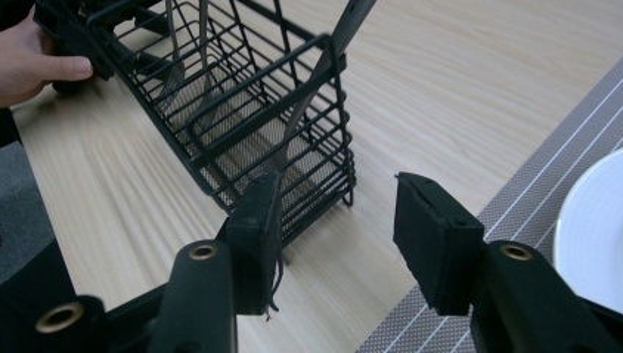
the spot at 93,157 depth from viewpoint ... 12.4 inches
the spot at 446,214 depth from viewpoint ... 2.9 inches
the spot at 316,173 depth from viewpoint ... 10.3 inches
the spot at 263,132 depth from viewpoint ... 11.6 inches
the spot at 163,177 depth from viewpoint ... 11.3 inches
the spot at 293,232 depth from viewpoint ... 8.1 inches
